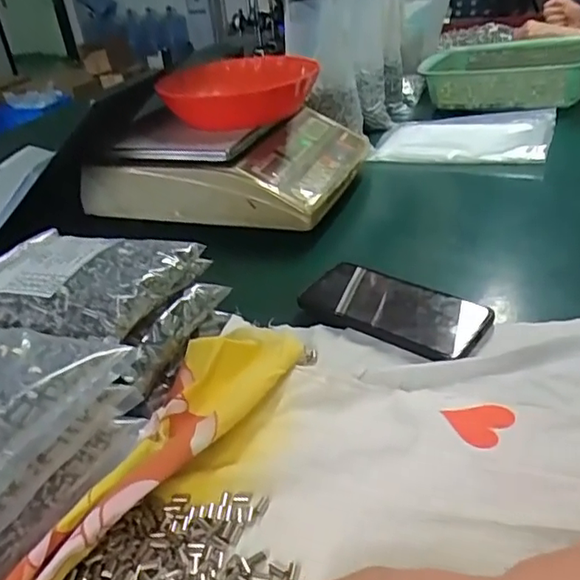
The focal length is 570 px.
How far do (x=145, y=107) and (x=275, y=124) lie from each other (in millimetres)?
200

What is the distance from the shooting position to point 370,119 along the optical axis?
958mm

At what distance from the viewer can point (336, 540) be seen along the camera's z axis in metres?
0.34

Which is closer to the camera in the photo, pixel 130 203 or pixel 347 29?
pixel 130 203

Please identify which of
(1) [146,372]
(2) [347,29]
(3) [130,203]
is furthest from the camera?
(2) [347,29]

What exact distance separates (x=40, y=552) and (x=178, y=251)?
244 millimetres

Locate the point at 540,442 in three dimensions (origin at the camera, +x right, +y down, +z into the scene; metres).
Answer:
(0.164, 0.100, 0.375)

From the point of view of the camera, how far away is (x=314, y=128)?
791mm

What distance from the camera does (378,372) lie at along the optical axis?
0.44 metres

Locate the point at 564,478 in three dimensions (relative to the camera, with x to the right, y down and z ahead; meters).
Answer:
(0.168, 0.115, 0.351)

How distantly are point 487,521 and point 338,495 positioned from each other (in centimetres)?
8.8

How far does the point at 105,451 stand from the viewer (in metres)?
0.37

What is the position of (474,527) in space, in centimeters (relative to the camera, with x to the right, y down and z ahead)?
(10.6, 13.6, 32.9)

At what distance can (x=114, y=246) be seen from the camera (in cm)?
47.3

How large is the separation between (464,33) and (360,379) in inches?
46.40

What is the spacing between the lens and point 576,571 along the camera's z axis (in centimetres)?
23.8

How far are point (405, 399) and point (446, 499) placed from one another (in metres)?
0.09

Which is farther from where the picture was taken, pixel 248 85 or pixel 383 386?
pixel 248 85

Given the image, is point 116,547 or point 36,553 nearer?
point 36,553

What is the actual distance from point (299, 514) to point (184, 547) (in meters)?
0.07

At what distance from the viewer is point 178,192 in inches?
26.74

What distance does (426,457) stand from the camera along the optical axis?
37.8cm

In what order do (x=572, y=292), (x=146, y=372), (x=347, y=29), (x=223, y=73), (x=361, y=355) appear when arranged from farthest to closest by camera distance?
(x=347, y=29) > (x=223, y=73) > (x=572, y=292) > (x=361, y=355) > (x=146, y=372)
